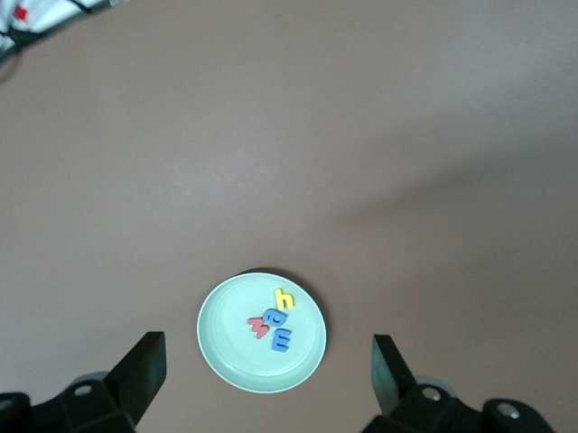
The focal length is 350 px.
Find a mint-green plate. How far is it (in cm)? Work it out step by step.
Position in the image: (244, 360)
Opposite edges: (197, 332), (325, 332)
Size in pixels = 325 - 197 = 128 px
True size ≈ 19.9 cm
Distance from the camera = focal length * true size / size in pixels = 350 * 19.9 / 128 = 54.4 cm
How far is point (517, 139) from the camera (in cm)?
47.7
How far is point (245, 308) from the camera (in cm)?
55.1
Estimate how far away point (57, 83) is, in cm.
52.2
